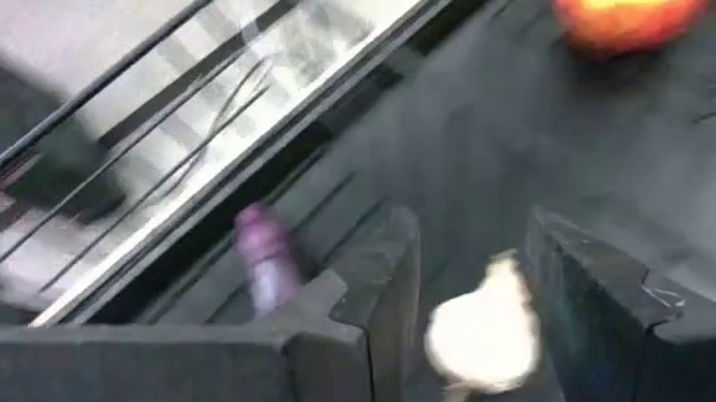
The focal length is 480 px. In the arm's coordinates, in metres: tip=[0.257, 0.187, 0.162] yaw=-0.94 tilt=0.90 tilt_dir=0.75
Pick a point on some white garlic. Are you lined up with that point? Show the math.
White garlic: pixel (481, 335)
Spot straight below the gripper: (495, 327)
Error right in the picture ≈ -0.006 m
Error up in the picture ≈ -0.003 m
Picture right, in the arm's axes = (cos(yaw), sin(yaw)) = (cos(-0.94), sin(-0.94)) = (0.590, -0.808)
Picture up, in the arm's axes = (-sin(yaw), cos(yaw)) = (0.808, 0.590)
Move = error right * picture right + error up * picture up = -0.006 * (0.590, -0.808) + (-0.003) * (0.808, 0.590) = (-0.006, 0.003) m
New position = tip + move = (0.257, 0.187) + (-0.006, 0.003) = (0.251, 0.190) m
Distance to move = sqrt((-0.006)^2 + 0.003^2) = 0.007 m
Lined up (within 0.02 m)? 0.007 < 0.02, so yes
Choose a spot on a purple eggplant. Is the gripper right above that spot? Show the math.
Purple eggplant: pixel (266, 256)
Spot straight below the gripper: (495, 327)
Error right in the picture ≈ -0.119 m
Error up in the picture ≈ 0.039 m
Picture right, in the arm's axes = (cos(yaw), sin(yaw)) = (cos(-0.94), sin(-0.94)) = (0.590, -0.808)
Picture up, in the arm's axes = (-sin(yaw), cos(yaw)) = (0.808, 0.590)
Move = error right * picture right + error up * picture up = -0.119 * (0.590, -0.808) + 0.039 * (0.808, 0.590) = (-0.039, 0.119) m
New position = tip + move = (0.257, 0.187) + (-0.039, 0.119) = (0.218, 0.306) m
Distance to move = sqrt((-0.039)^2 + 0.119^2) = 0.125 m
Lined up (within 0.02 m)? 0.125 >= 0.02, so no
